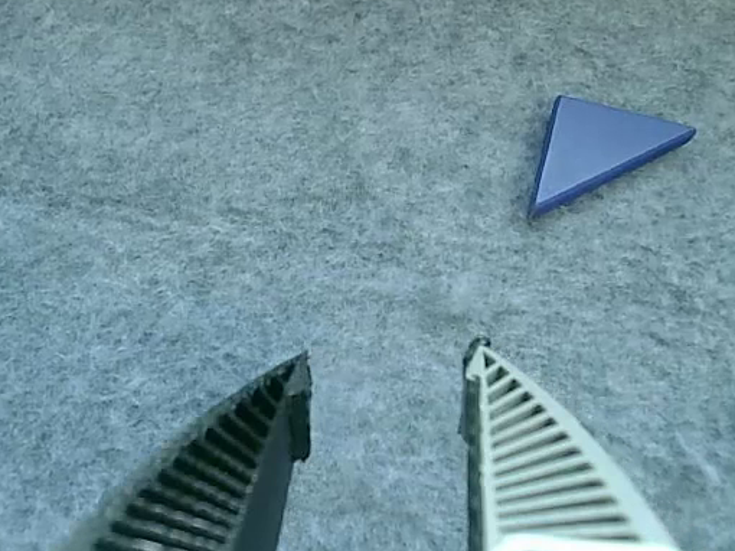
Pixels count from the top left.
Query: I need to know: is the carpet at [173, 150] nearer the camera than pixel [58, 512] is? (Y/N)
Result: N
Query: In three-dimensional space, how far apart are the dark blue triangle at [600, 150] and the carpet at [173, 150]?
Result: 14.8 cm
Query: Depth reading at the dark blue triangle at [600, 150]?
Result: 22.0 cm
